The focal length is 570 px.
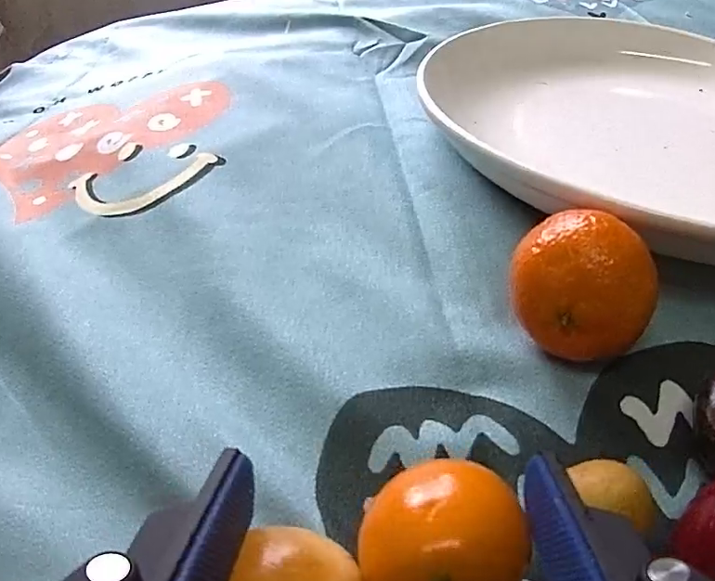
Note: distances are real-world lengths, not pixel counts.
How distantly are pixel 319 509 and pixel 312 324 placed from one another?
0.221ft

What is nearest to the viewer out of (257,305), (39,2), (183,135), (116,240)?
(257,305)

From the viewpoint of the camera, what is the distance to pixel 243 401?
0.555ft

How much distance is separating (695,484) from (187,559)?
5.23 inches

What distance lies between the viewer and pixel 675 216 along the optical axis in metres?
0.16

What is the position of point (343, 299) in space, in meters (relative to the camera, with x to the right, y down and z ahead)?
(-0.005, 0.003, 0.199)

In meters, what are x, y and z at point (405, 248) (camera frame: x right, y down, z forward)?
(0.018, -0.016, 0.218)

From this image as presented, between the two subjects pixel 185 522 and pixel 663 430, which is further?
pixel 663 430

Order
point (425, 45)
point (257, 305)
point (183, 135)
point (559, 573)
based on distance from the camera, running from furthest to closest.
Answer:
point (425, 45), point (183, 135), point (257, 305), point (559, 573)

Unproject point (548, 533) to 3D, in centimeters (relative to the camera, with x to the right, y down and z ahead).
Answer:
(3.6, 4.6, 9.6)

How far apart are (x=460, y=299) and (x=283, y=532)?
109 millimetres

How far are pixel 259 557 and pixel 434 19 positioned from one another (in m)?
0.41

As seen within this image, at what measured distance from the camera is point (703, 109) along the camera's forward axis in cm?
28.5

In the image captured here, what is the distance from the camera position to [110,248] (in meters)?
0.23

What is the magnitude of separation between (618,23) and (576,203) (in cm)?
24.2

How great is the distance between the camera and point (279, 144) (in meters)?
0.28

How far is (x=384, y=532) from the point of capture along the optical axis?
0.355 feet

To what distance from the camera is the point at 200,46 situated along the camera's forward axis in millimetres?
441

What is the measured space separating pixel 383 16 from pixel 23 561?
436mm

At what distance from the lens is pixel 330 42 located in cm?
38.0

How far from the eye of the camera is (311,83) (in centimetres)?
32.8

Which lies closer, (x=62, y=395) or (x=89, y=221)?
(x=62, y=395)
